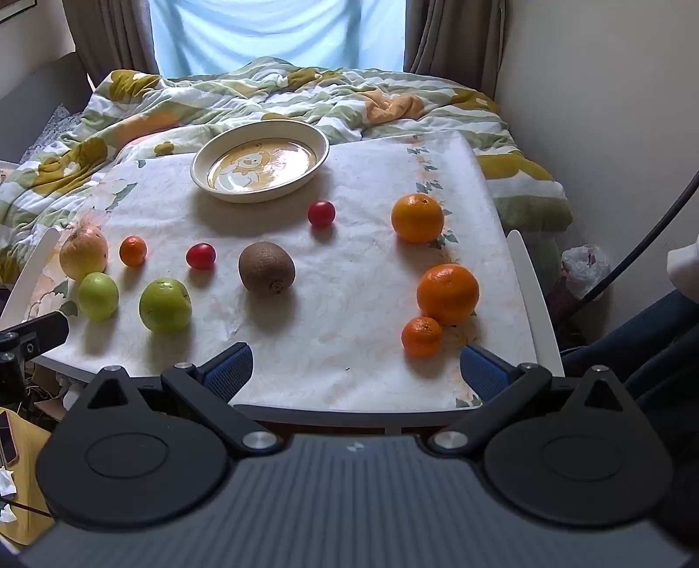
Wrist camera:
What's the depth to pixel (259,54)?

132.5 centimeters

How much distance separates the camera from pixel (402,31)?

127.1 centimeters

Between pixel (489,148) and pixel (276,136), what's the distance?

63.1 centimeters

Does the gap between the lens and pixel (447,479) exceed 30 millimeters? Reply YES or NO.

YES

